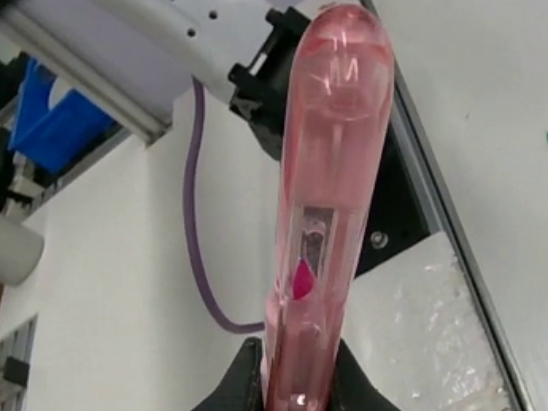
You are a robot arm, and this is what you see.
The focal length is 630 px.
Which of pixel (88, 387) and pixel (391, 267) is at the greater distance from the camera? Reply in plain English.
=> That would be pixel (88, 387).
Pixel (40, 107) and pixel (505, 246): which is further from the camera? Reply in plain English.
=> Farther: pixel (40, 107)
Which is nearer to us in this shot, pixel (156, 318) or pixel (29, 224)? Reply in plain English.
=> That would be pixel (156, 318).
